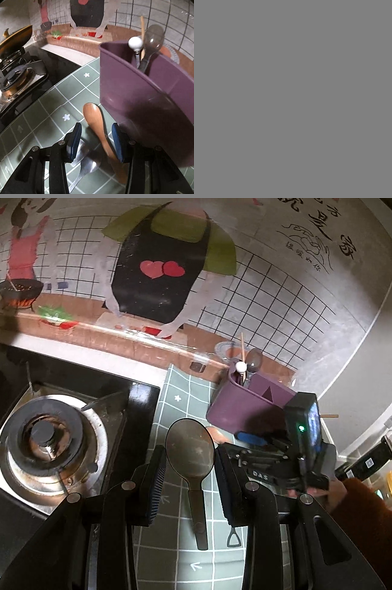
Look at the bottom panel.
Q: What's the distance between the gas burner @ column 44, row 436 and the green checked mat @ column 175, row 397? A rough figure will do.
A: 24 cm
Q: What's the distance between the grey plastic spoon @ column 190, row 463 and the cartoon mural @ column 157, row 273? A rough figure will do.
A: 34 cm
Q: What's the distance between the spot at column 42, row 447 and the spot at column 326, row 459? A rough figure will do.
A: 36 cm
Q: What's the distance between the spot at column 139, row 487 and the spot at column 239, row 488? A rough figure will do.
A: 5 cm
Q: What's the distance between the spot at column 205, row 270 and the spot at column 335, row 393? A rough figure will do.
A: 47 cm
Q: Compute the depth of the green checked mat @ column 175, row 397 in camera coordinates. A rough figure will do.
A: 36 cm
